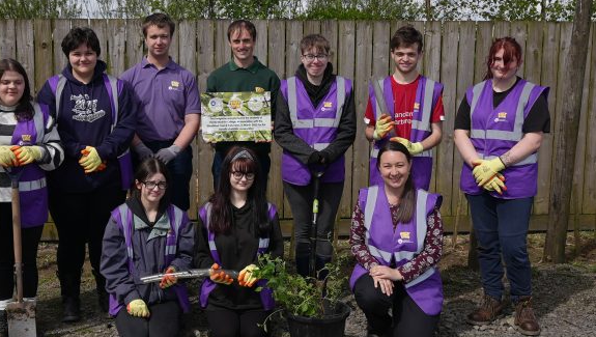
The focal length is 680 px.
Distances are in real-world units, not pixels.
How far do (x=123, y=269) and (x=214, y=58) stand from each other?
2589 millimetres

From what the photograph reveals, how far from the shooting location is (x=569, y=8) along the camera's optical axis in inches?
358

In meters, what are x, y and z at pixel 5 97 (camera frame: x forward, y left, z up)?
(3.76, 1.67, 0.40)

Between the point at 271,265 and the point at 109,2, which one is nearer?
the point at 271,265

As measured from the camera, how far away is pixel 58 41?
19.0 feet

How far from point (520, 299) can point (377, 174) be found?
1.18 meters

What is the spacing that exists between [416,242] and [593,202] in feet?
11.8

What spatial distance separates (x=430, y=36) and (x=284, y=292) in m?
3.39

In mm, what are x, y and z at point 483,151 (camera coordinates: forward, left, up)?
(4400, -1148, 107)

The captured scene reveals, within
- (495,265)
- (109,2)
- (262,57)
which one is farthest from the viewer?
(109,2)

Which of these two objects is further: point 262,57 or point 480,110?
point 262,57

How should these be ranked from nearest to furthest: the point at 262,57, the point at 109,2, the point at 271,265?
the point at 271,265
the point at 262,57
the point at 109,2

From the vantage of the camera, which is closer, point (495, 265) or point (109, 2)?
point (495, 265)

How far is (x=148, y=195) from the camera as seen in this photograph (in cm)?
393

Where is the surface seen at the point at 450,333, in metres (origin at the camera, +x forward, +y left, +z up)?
(4.39, -0.93, -1.02)

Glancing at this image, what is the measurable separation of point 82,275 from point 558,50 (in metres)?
4.70

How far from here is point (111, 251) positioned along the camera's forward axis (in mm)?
3971

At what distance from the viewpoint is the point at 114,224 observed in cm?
400

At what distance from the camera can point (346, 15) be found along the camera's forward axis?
24.3ft

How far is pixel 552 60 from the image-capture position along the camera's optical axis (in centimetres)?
655

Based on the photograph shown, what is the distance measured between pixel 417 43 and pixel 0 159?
2606 mm

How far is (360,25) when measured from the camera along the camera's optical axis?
6.17 m

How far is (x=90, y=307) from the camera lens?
4660 mm
